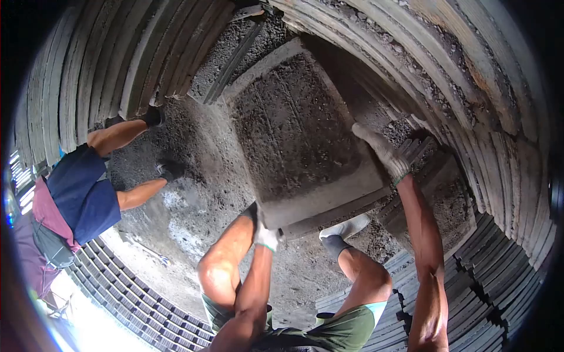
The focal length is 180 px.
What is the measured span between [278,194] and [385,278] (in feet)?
1.085

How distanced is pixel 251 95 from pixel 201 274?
1.530ft

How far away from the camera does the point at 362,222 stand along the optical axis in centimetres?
66.9

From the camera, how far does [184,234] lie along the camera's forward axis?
1217 mm

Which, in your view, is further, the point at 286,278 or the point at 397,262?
the point at 286,278

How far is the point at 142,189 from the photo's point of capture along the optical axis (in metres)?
0.692

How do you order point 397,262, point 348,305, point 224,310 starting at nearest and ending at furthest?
point 224,310, point 348,305, point 397,262

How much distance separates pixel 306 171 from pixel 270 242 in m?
0.222

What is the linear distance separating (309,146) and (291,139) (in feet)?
0.155

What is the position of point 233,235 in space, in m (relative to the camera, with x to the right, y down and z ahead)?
(-0.135, 0.149, 0.443)

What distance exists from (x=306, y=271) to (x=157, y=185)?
0.970m

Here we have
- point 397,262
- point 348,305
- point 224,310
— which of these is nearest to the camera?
point 224,310

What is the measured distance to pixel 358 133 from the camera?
0.331m

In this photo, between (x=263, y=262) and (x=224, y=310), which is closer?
(x=224, y=310)

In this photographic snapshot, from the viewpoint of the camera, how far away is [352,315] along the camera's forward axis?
1.000 feet

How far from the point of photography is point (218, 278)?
0.328 metres

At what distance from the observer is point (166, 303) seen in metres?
2.115

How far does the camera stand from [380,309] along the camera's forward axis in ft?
0.958

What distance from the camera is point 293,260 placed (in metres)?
0.959

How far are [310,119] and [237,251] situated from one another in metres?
0.367

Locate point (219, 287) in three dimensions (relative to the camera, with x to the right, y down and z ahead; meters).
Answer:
(-0.143, 0.237, 0.321)

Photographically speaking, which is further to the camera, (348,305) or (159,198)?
(159,198)

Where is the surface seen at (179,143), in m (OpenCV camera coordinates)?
(-0.613, -0.203, 0.901)
